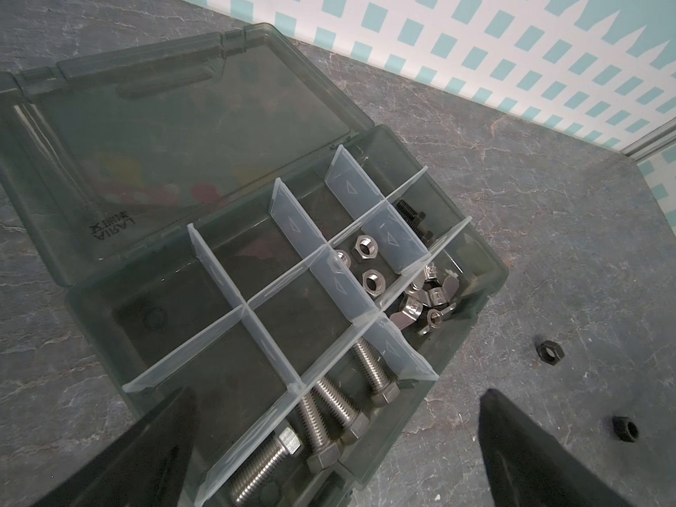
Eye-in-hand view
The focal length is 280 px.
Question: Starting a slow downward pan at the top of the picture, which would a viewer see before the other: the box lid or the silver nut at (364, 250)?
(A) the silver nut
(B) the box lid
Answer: (B)

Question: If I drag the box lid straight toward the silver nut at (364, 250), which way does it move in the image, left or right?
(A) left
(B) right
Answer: (B)

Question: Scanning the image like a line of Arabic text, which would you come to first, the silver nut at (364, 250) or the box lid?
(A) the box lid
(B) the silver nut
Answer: (B)

